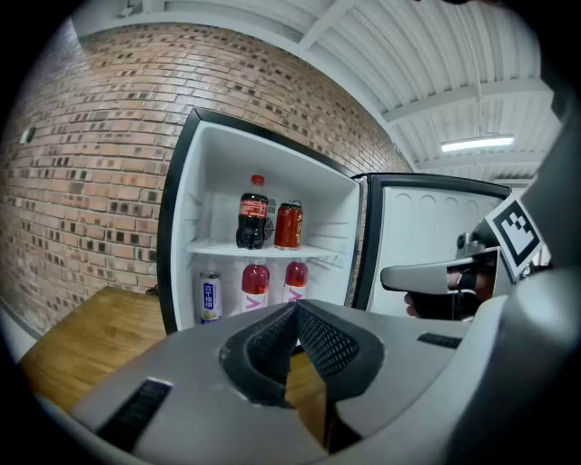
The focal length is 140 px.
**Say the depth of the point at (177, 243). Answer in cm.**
15.4

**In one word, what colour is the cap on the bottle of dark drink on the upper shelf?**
Red

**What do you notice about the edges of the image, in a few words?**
Dark, rounded corners from a wide-angle lens

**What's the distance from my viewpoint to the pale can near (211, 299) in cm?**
24.9

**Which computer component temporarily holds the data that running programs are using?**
RAM (random-access memory)

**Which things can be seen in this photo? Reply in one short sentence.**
An open fridge holding bottles and cans, a brick wall, a wooden surface, a ceiling light and grippers are in view.

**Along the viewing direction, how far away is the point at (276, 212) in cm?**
44.6

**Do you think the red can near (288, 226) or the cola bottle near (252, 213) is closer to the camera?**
cola bottle

